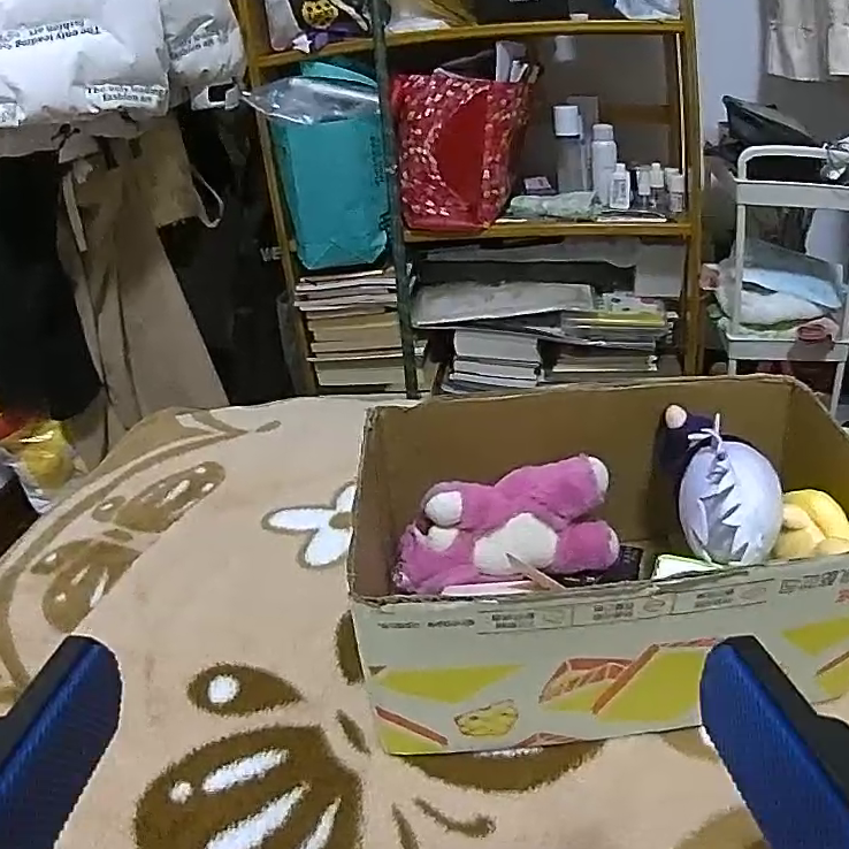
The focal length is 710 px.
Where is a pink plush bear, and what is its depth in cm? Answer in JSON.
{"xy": [475, 533], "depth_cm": 36.1}
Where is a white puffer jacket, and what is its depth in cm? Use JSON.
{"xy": [91, 14], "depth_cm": 72.1}
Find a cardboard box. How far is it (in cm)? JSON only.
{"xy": [583, 663], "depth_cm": 27.5}
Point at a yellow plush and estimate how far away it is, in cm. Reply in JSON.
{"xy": [813, 527], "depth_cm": 29.4}
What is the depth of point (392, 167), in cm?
103.4
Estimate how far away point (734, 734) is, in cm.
9.3
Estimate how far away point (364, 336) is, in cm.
119.1
